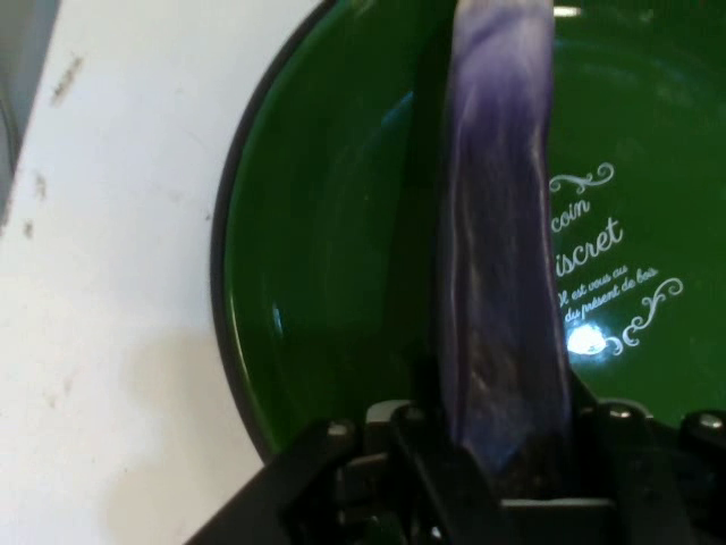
the green plate at pixel (329, 250) distance from lens - 23.4 centimeters
the eggplant at pixel (499, 226) distance from lens - 15.8 centimeters
the surface at (587, 329) distance from lens - 23.0 centimeters
